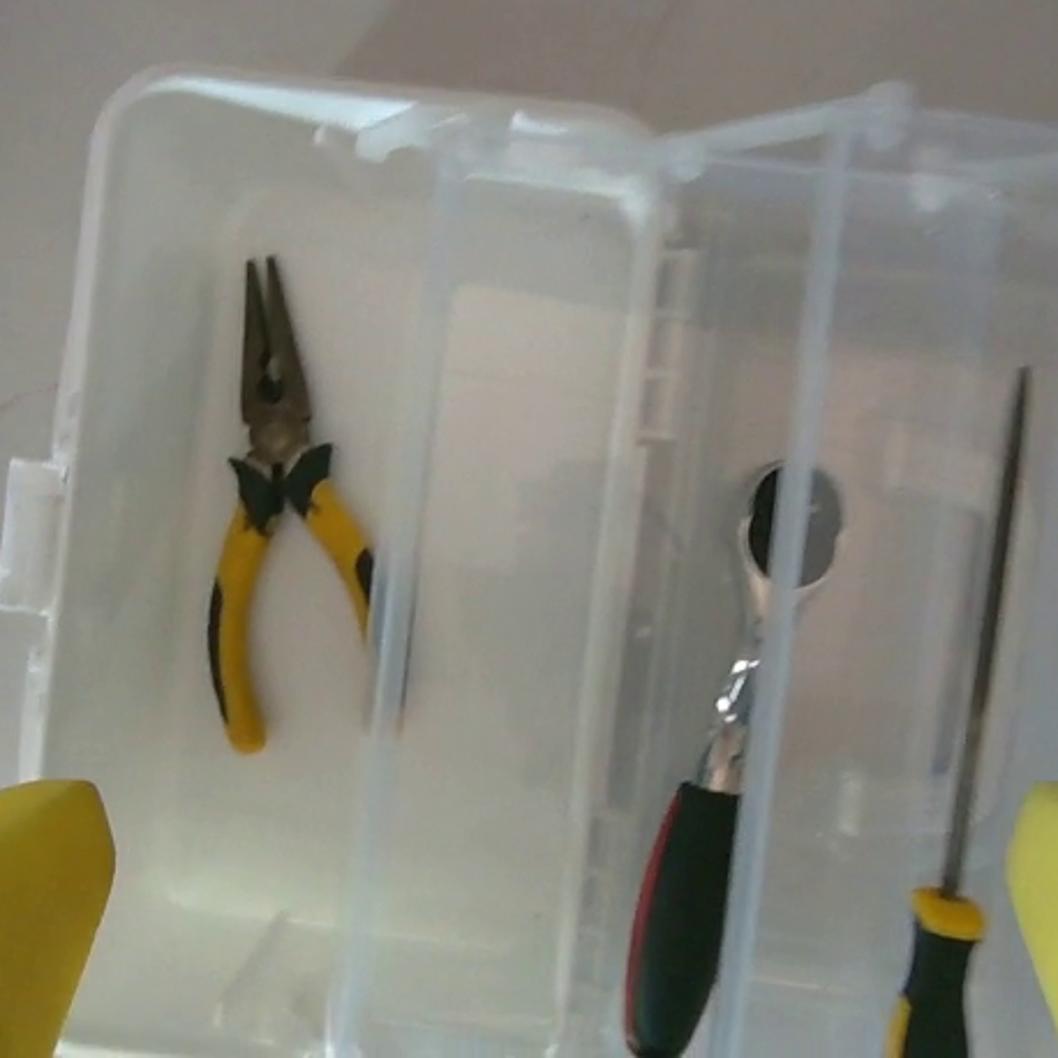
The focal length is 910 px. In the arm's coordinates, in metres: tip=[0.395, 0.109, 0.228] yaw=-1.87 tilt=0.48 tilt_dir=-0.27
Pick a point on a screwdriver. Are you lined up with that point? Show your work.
Screwdriver: at (929, 1024)
Going straight down, the gripper lands at: (564, 610)
Error right in the picture ≈ 0.075 m
Error up in the picture ≈ -0.070 m
Picture right, in the arm's axes = (cos(yaw), sin(yaw)) = (cos(-1.87), sin(-1.87)) = (-0.295, -0.956)
Picture up, in the arm's axes = (-sin(yaw), cos(yaw)) = (0.956, -0.295)
Move = error right * picture right + error up * picture up = 0.075 * (-0.295, -0.956) + (-0.070) * (0.956, -0.295) = (-0.089, -0.051) m
New position = tip + move = (0.395, 0.109) + (-0.089, -0.051) = (0.306, 0.058) m
Length of the move = sqrt((-0.089)^2 + (-0.051)^2) = 0.103 m
Lined up (within 0.02 m)? 0.103 >= 0.02, so no
